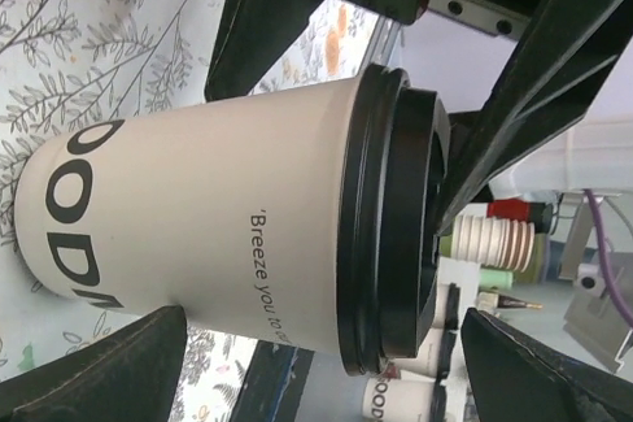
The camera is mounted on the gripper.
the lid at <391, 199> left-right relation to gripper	Right
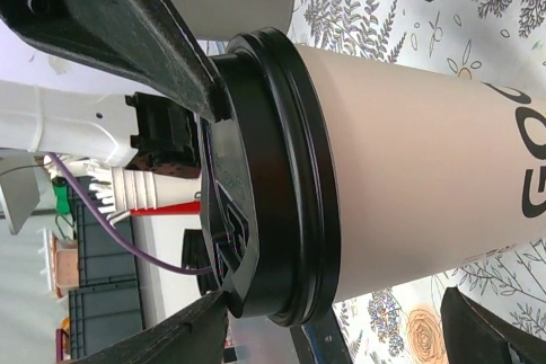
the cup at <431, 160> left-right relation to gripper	Right
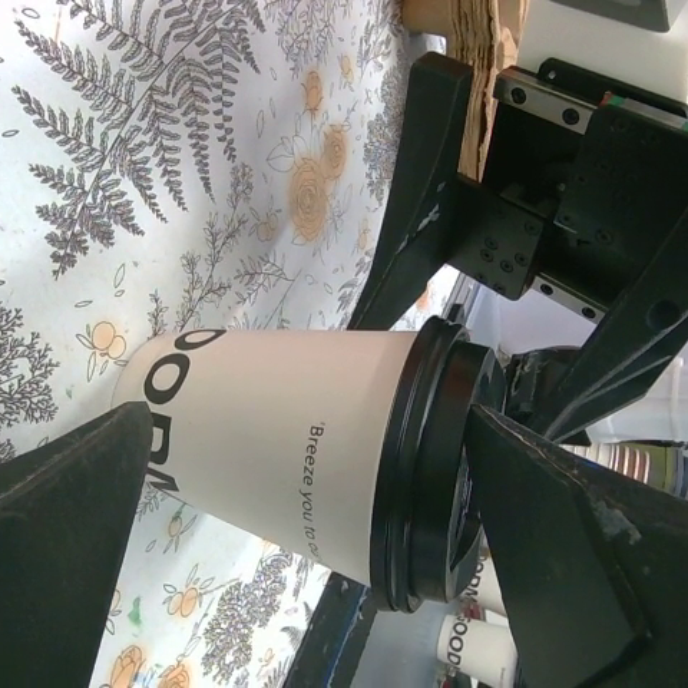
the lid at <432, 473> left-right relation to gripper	Right
